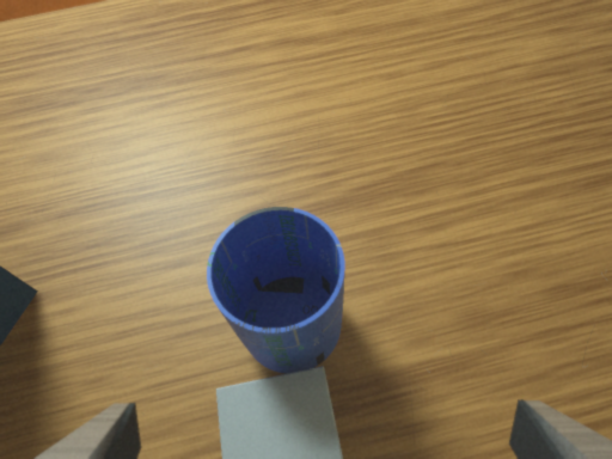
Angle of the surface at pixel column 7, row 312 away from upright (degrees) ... 0°
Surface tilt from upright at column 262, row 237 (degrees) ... 0°
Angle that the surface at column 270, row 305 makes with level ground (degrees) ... 0°
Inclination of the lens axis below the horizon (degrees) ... 60°
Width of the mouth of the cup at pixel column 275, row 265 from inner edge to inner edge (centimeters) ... 5.5 cm
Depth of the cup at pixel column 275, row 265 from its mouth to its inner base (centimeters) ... 7.2 cm
